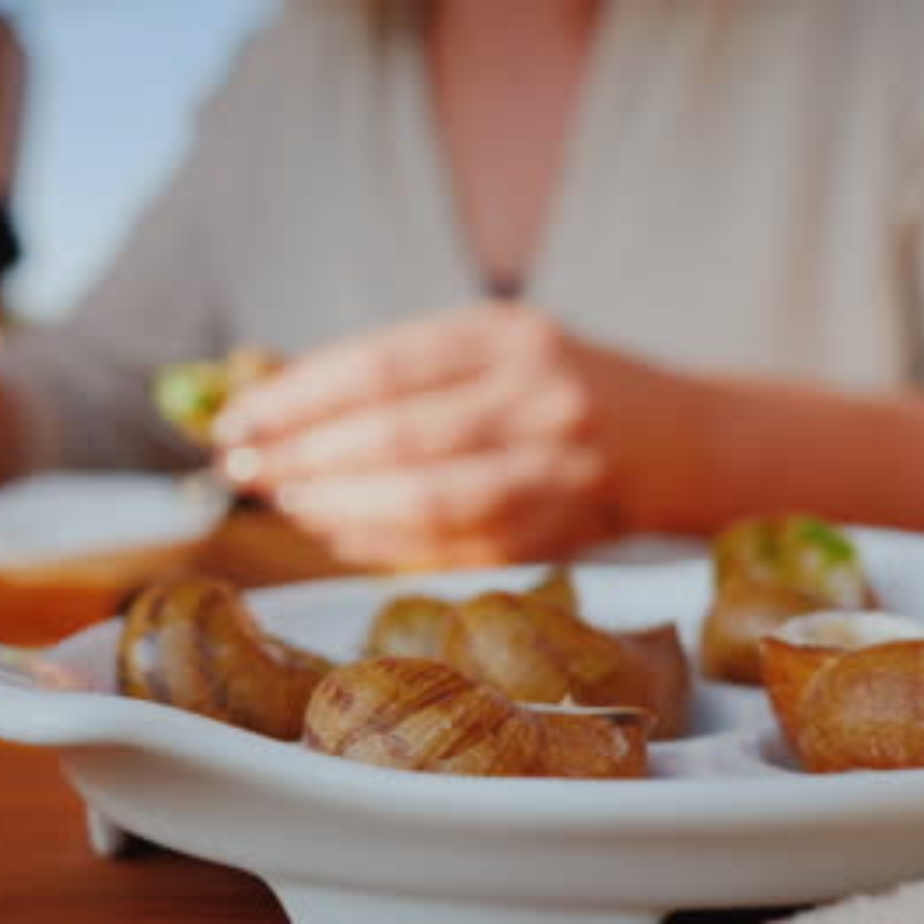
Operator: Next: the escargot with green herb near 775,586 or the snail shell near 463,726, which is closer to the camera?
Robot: snail shell
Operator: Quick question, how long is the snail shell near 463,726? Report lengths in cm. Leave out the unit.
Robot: 4.7
